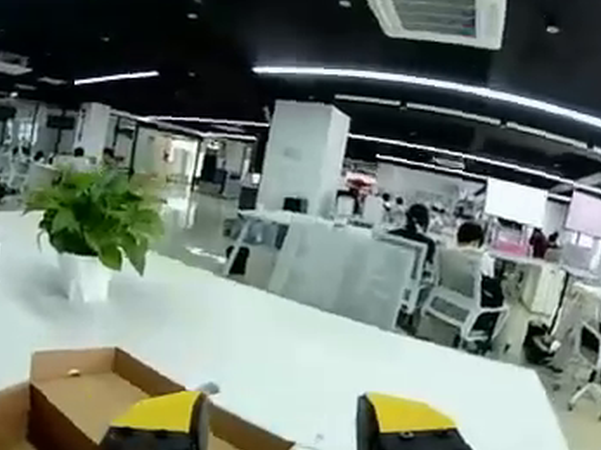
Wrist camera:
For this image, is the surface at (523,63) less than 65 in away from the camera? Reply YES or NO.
NO

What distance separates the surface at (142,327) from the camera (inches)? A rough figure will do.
29 in

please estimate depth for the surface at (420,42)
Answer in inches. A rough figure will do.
113 in

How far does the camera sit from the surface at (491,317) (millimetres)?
2268 mm

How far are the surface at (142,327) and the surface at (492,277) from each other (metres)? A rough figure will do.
2.23 m

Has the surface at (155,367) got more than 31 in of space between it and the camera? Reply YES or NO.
NO

